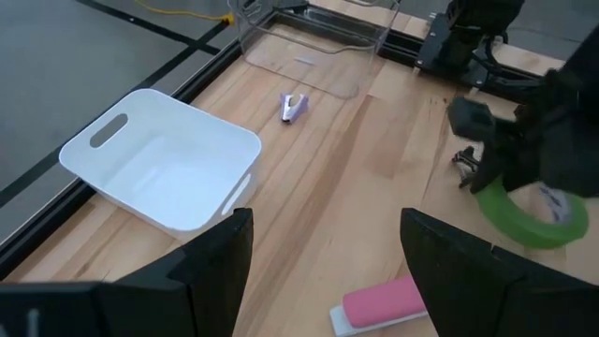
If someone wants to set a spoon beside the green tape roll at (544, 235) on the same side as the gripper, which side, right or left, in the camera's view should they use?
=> left
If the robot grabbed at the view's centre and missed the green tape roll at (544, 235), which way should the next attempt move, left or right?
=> right
